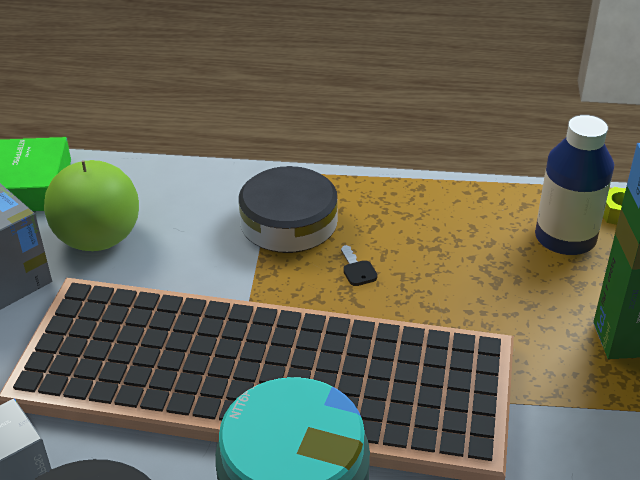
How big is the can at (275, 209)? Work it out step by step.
True span ≈ 8.3 cm
Edges: (239, 209), (337, 209)
Span in pixels = 337 - 239 = 98 px
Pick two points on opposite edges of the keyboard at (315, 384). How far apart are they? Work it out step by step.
True span ≈ 35.5 cm
Edges: (26, 347), (508, 410)
Span in pixels = √((508 - 26)² + (410 - 347)²) = 486 px
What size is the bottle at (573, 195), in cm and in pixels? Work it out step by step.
True span ≈ 11.8 cm
Edges: (562, 253), (590, 116)
Span in pixels = √((590 - 562)² + (253 - 116)²) = 140 px
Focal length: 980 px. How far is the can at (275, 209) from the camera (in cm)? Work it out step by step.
Depth = focal length · true span / span in pixels = 980 · 8.3 / 98 = 83.0 cm
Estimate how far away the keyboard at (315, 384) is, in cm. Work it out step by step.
Depth = focal length · true span / span in pixels = 980 · 35.5 / 486 = 71.6 cm
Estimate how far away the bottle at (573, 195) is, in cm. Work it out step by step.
Depth = focal length · true span / span in pixels = 980 · 11.8 / 140 = 82.6 cm
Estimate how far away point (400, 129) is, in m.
2.37
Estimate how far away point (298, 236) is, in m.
0.81
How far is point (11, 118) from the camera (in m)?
2.42
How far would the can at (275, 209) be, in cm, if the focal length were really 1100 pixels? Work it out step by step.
Depth = focal length · true span / span in pixels = 1100 · 8.3 / 98 = 93.2 cm
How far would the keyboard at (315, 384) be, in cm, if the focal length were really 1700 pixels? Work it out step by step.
Depth = focal length · true span / span in pixels = 1700 · 35.5 / 486 = 124.2 cm
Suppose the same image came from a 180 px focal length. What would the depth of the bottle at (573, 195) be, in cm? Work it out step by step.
Depth = focal length · true span / span in pixels = 180 · 11.8 / 140 = 15.2 cm
